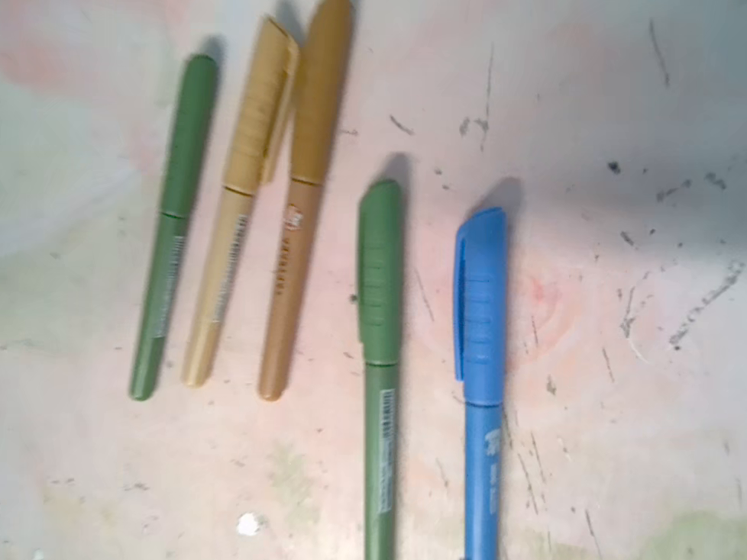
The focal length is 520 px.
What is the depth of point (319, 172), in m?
0.18
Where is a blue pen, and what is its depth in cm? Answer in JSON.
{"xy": [480, 252], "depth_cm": 16.3}
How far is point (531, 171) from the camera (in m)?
0.17
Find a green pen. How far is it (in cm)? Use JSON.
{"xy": [201, 73], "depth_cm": 19.7}
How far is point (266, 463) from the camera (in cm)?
21.6
